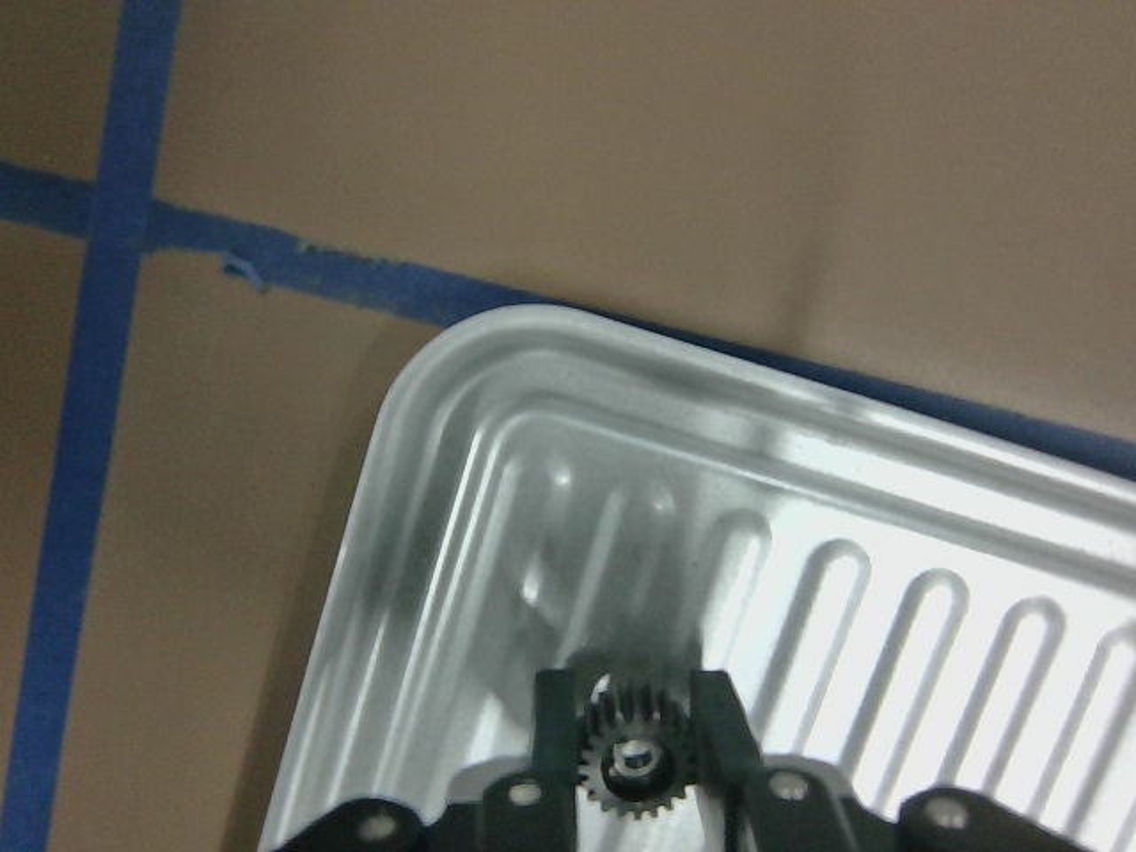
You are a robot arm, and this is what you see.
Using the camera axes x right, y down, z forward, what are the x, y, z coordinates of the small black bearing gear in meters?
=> (0.011, 0.057, 0.141)
